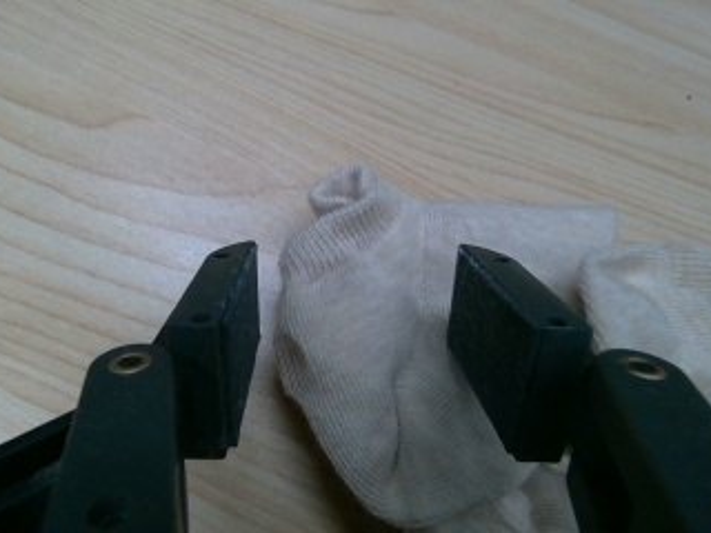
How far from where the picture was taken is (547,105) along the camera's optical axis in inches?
7.20

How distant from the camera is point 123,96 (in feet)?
0.487

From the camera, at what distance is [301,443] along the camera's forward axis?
0.365 ft

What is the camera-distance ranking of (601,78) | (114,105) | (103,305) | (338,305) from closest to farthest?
(338,305) < (103,305) < (114,105) < (601,78)

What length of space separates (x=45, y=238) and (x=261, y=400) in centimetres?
7.2

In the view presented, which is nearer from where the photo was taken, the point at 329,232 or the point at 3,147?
the point at 329,232

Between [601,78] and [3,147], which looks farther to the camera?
[601,78]

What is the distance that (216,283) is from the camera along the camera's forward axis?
8.1 centimetres

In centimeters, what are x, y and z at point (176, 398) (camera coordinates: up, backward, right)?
(-1.7, -6.0, -2.3)

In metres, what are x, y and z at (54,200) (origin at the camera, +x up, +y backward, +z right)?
(0.018, -0.127, -0.084)

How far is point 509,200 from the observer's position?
15.6 cm

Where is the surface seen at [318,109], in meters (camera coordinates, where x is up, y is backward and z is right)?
(0.052, -0.161, -0.012)

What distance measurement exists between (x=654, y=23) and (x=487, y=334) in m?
0.211

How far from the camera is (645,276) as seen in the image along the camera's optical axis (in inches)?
5.17

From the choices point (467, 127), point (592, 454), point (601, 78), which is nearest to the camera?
point (592, 454)

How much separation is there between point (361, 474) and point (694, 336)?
4.06 inches

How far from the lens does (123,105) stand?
14.7 centimetres

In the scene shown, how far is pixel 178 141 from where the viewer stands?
144 millimetres

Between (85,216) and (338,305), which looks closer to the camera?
(338,305)

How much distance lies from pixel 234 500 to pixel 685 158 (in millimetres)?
188

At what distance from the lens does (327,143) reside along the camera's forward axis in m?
0.155

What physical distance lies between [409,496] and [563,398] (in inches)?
1.27

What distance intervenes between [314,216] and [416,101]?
2.48 inches
